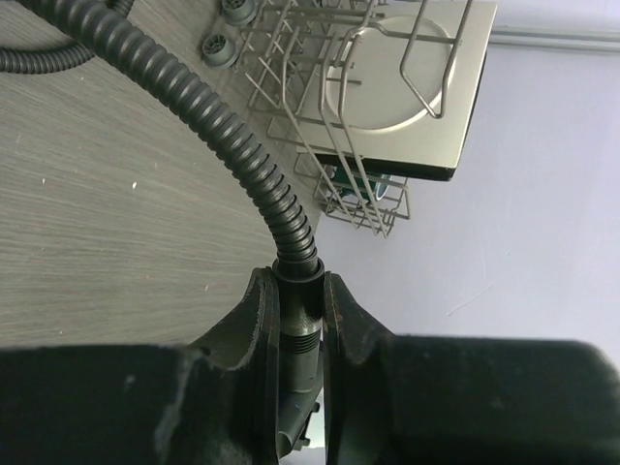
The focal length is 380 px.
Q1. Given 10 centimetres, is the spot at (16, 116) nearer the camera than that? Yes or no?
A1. no

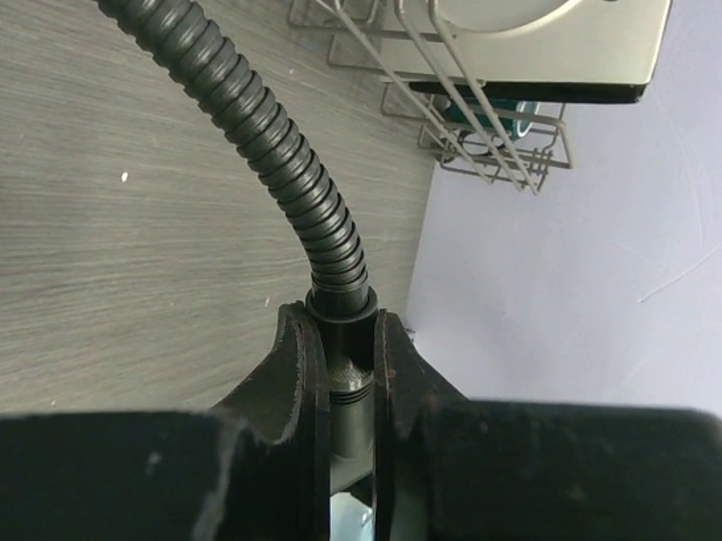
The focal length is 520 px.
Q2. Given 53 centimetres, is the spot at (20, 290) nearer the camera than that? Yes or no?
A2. yes

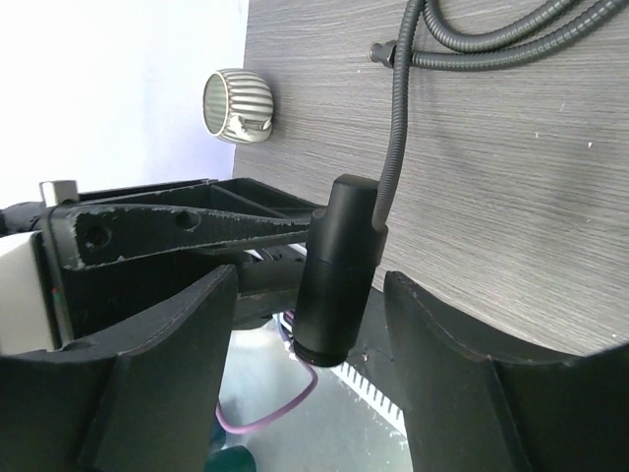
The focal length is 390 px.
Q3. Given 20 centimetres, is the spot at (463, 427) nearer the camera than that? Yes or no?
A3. yes

